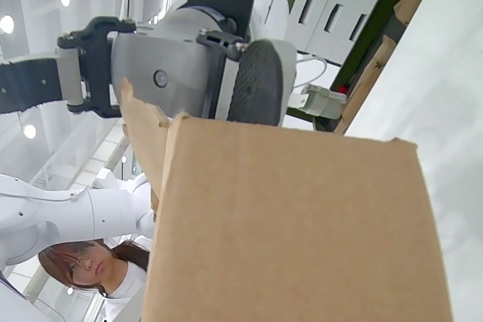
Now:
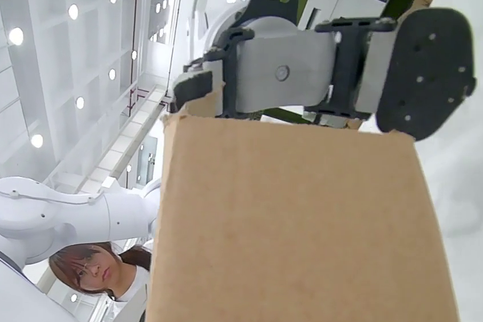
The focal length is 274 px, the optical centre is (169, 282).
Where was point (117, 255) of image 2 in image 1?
[110, 249]
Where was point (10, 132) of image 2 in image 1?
[2, 122]
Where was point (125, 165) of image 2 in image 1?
[119, 156]
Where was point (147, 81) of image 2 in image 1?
hidden
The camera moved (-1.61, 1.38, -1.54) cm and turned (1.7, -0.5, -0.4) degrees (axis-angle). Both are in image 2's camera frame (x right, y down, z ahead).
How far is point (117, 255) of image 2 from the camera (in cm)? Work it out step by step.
In image 1: (110, 249)
Lens distortion: small
With the camera's turn undone = (110, 249) rotated by (-1.7, 0.5, 0.4) degrees = (113, 257)
Parallax in x = 113 - 117 = -4 px, too small to triangulate
Depth ≈ 85.6 cm
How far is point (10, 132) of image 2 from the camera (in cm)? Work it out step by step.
In image 1: (2, 122)
Lens distortion: too large to triangulate
Depth ≈ 420.7 cm
